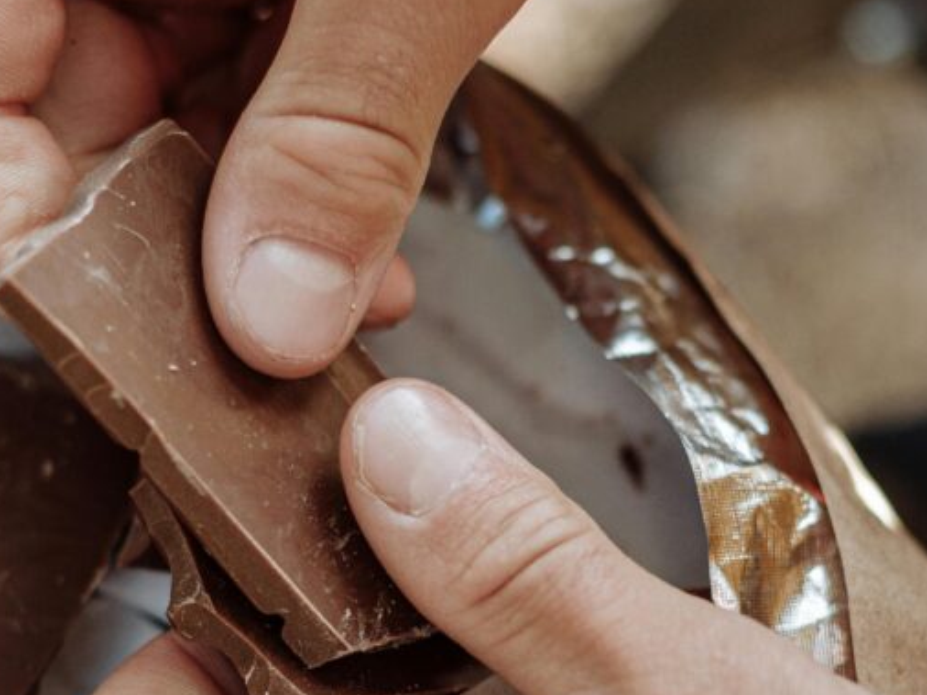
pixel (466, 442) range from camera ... 26.4 cm.
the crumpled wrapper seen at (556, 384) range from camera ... 29.7 cm.
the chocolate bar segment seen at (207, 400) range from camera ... 26.7 cm.
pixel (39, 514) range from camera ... 29.2 cm.
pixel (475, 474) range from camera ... 26.1 cm.
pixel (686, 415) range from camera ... 28.5 cm.
